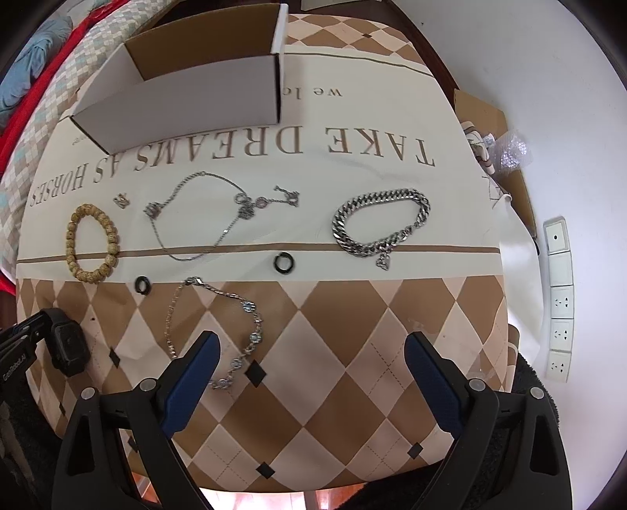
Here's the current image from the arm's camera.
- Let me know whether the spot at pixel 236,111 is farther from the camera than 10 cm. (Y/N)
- Y
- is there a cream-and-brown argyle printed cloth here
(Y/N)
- Y
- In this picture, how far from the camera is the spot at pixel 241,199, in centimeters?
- 16.1 cm
